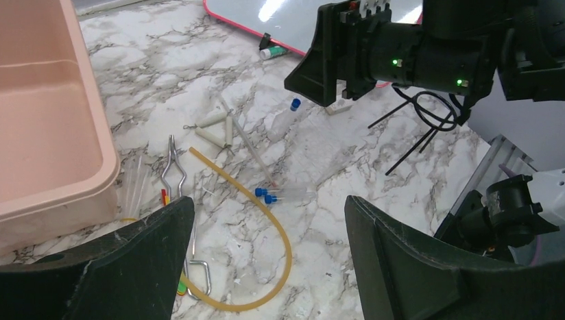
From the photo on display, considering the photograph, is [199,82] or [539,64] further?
[199,82]

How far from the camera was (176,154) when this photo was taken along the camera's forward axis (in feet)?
1.493

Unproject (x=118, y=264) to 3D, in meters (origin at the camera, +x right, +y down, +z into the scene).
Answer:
(-0.044, 0.028, 0.079)

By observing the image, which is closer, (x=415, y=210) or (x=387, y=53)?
(x=387, y=53)

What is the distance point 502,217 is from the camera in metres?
0.423

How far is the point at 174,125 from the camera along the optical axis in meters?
0.481

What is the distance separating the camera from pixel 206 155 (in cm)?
47.0

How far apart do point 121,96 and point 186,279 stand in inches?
12.25

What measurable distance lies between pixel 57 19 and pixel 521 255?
833mm

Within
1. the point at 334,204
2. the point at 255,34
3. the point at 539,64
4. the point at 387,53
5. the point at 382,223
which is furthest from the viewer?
the point at 255,34

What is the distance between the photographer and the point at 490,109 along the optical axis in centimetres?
68.3

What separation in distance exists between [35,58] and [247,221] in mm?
373

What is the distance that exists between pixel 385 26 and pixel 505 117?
56.3 centimetres

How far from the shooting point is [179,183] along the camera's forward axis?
0.432 m

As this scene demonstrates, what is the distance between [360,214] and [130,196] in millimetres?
373

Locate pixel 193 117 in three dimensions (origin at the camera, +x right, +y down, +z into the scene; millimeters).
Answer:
(-149, -71, 499)

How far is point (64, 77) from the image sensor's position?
449 mm

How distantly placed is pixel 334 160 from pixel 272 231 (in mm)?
179

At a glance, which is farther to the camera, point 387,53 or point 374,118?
point 374,118

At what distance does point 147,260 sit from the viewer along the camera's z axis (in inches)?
3.74

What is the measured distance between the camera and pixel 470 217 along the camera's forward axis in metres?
0.503

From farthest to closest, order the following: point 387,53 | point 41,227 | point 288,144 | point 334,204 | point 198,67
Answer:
point 198,67 > point 288,144 > point 334,204 > point 41,227 > point 387,53

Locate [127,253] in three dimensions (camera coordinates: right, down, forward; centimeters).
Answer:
(-4.4, 2.6, 8.3)
